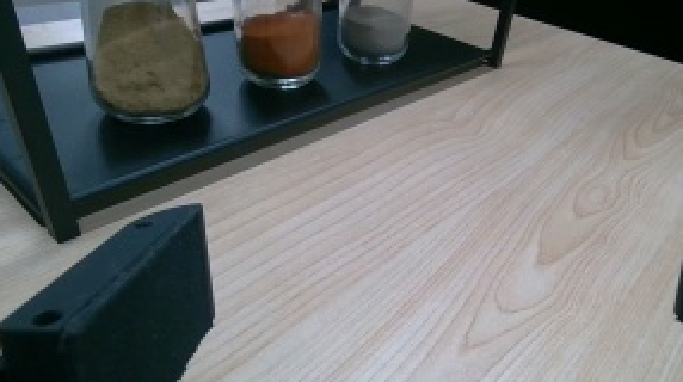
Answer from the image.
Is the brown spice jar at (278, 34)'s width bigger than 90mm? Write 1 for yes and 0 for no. 0
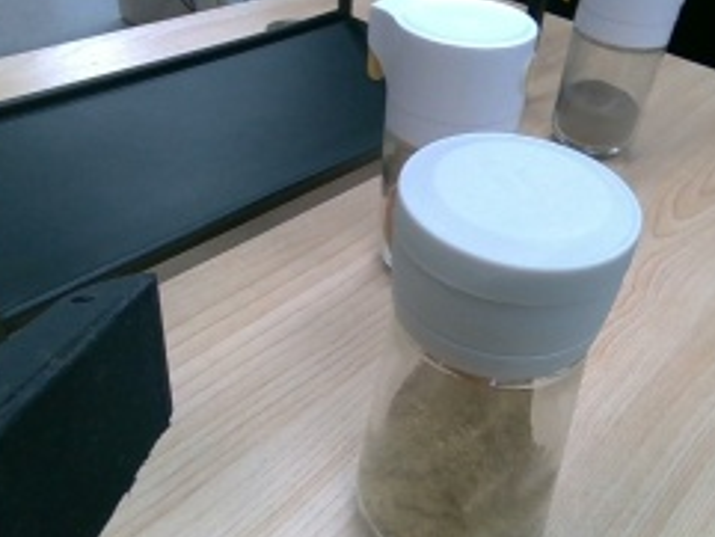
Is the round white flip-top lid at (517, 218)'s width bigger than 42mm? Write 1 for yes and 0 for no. 1
